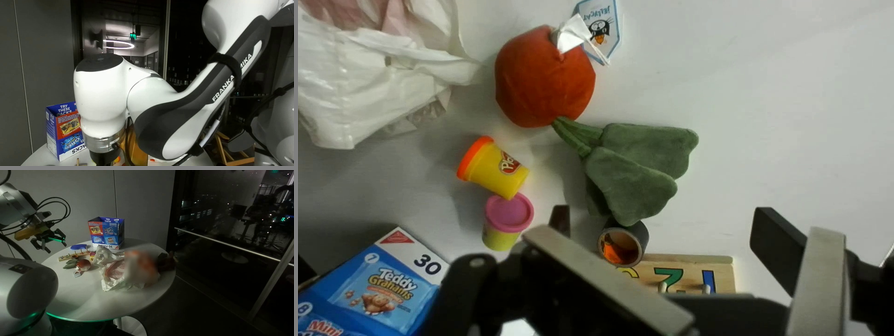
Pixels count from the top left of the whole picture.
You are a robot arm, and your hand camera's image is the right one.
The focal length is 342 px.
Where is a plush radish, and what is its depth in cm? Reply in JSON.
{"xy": [544, 79], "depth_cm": 24.0}
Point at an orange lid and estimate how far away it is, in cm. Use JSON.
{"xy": [474, 157], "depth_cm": 32.1}
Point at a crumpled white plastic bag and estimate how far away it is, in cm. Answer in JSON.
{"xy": [367, 88], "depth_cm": 22.5}
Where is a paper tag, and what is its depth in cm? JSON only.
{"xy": [600, 28], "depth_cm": 26.8}
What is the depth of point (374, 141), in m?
0.424
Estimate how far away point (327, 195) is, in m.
0.512
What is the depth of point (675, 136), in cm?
27.5
